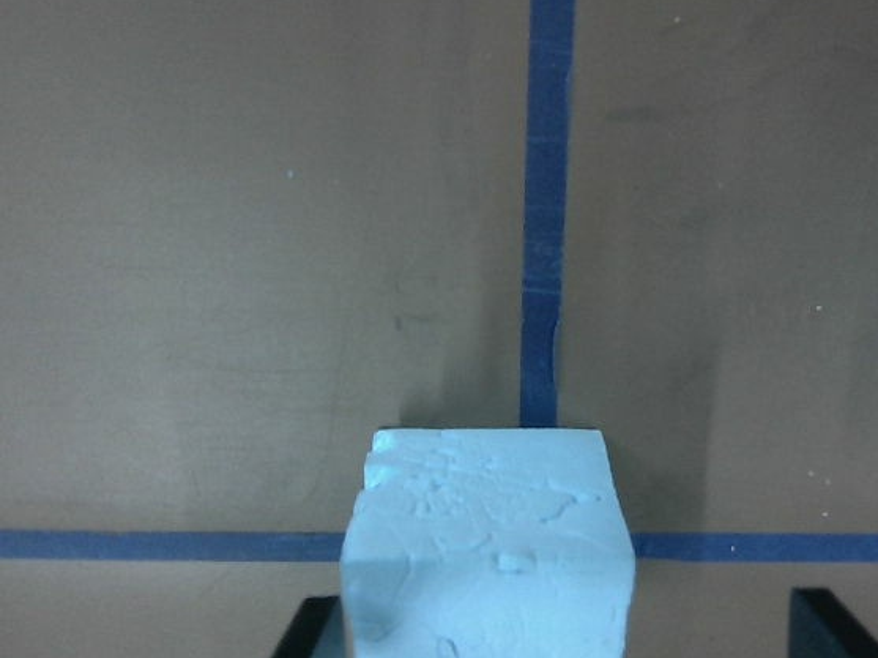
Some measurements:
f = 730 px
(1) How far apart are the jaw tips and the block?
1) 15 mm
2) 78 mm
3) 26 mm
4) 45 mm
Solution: 3
